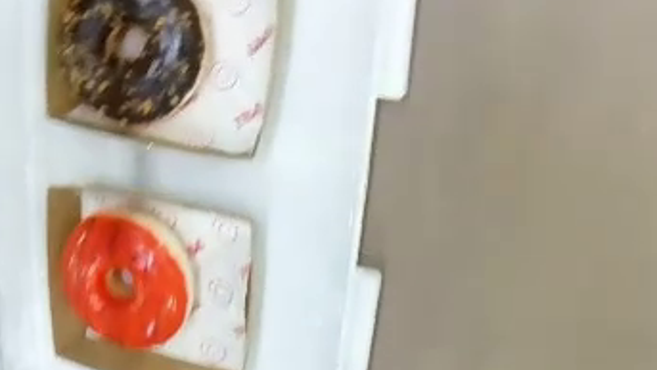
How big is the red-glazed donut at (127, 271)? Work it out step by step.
Physical span ~ 8.8 cm
Opposite edges: (127, 213), (127, 346)
Apparent span = 346 - 213 = 133 px
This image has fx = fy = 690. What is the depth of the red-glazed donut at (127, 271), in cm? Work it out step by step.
Depth = focal length * physical span / apparent span = 690 * 8.8 / 133 = 45.7 cm
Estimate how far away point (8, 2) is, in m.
0.429
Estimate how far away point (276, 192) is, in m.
0.410
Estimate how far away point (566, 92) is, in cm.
33.9
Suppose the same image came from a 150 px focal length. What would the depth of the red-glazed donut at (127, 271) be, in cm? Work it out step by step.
Depth = focal length * physical span / apparent span = 150 * 8.8 / 133 = 9.9 cm
